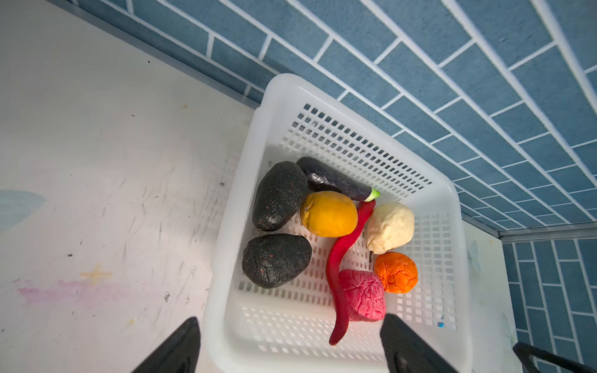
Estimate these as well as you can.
<question>When the thin red chili seen at [336, 268] is moved to the dark eggplant seen at [333, 179], is the motion up or down in the image?</question>
<answer>up</answer>
<question>Judging by the photo, are the gripper fingertips left of the dark eggplant seen at [333, 179] or right of it?</question>
<answer>left</answer>
<question>hey, is the thin red chili seen at [336, 268] to the right of the gripper right now? (Y/N)</question>
<answer>Y</answer>
<question>Could you check whether the gripper is right or left of the white basket seen at [232, 226] in this image?</question>
<answer>right</answer>
<question>What is the depth of the dark eggplant seen at [333, 179] relative to the white basket seen at [232, 226], as seen from the camera: farther or closer?</question>
<answer>farther</answer>
<question>Hey, if I nudge the gripper 0.27 meters forward, are the fingertips going to end up short of the thin red chili seen at [336, 268]? (Y/N)</question>
<answer>N</answer>
